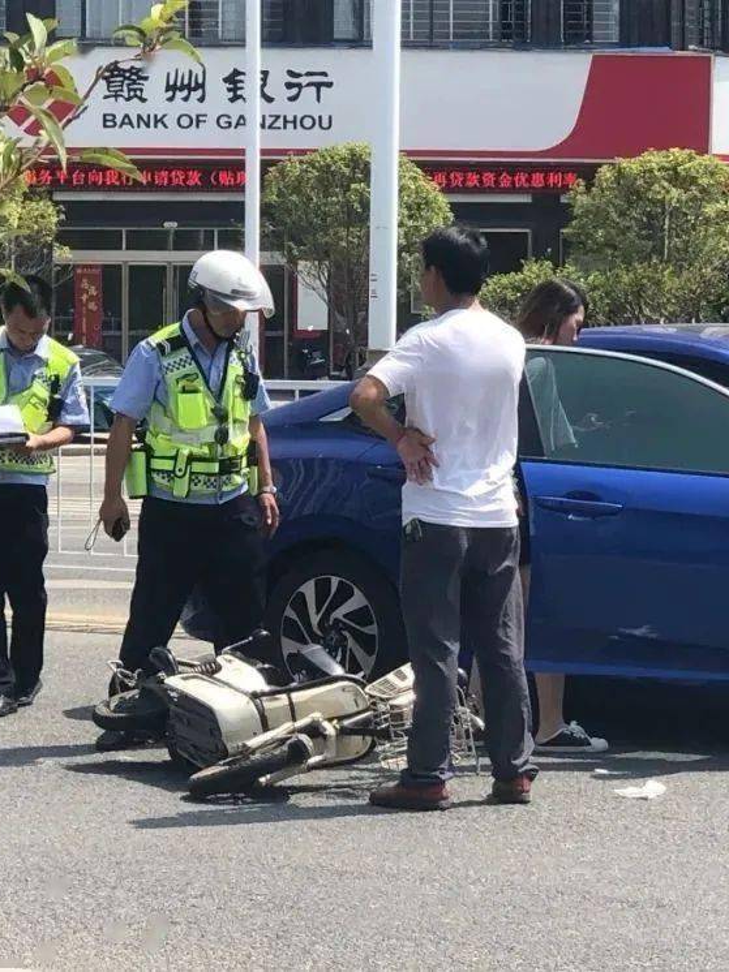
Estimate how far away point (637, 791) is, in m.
7.301
